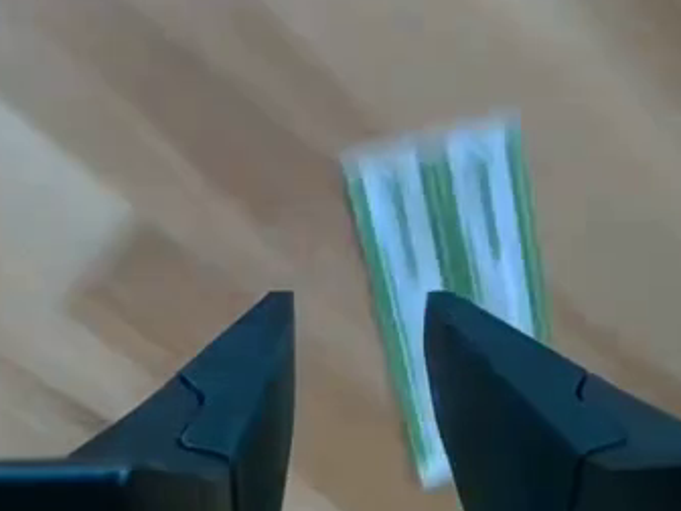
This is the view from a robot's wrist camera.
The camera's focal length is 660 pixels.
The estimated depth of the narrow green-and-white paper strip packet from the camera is 6.0 in.
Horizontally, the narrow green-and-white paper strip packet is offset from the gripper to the right.
